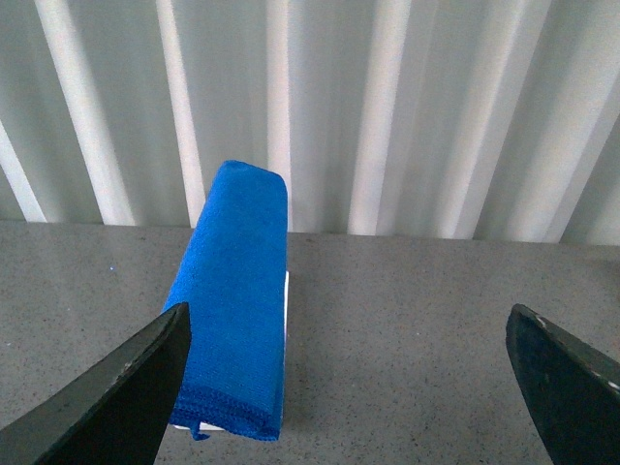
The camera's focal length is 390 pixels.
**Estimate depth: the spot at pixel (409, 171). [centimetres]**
65.0 cm.

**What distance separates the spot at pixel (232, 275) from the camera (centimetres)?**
29.8 cm or so.

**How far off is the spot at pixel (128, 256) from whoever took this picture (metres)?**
Its depth is about 0.606 m.

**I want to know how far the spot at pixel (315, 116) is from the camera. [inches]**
Looks like 23.2 in.

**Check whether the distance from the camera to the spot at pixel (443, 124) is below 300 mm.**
no

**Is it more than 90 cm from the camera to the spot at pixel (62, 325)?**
no

